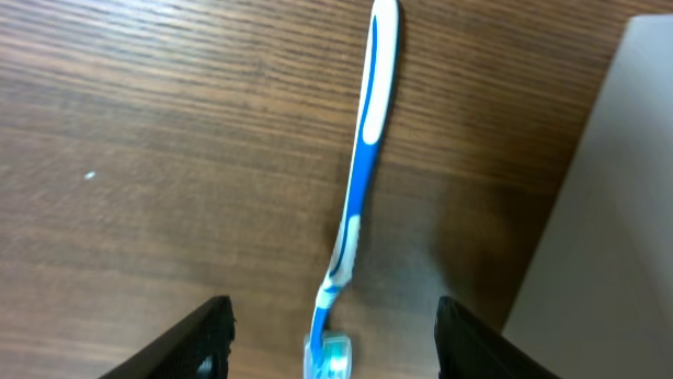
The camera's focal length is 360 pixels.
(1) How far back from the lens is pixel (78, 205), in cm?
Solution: 14.9
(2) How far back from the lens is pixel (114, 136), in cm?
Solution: 13.7
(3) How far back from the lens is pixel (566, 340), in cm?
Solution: 14.0
